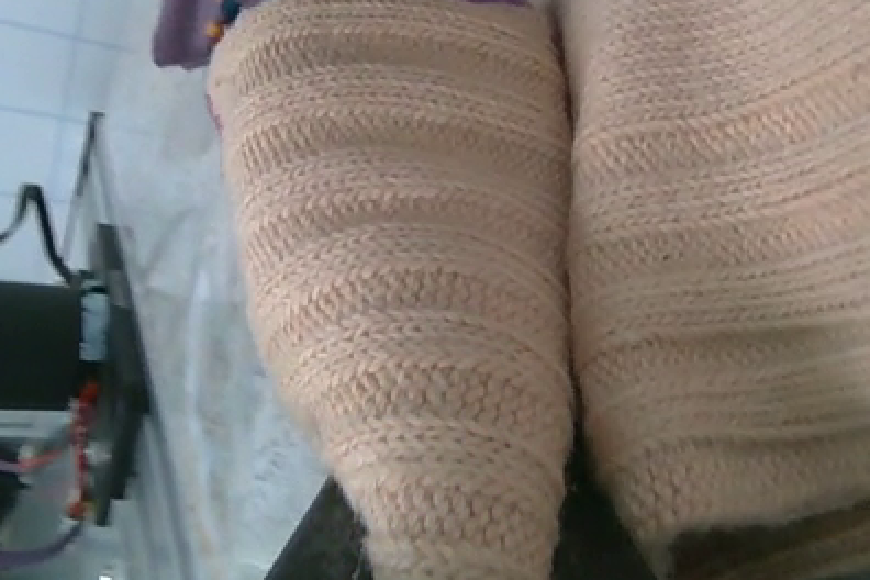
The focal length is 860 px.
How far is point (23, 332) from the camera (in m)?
0.402
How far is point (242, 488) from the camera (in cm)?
22.9
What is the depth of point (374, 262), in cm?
8.5
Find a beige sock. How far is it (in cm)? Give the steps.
Position in the image: (394, 110)
Endpoints: (270, 362), (563, 320)
Size in the image = √((563 − 270)² + (362 − 320)²) = 296 px
Actual size ≈ 3.1 cm
Distance from the camera = focal length × actual size ÷ size in the image = 860 × 3.1 ÷ 296 = 9.0 cm
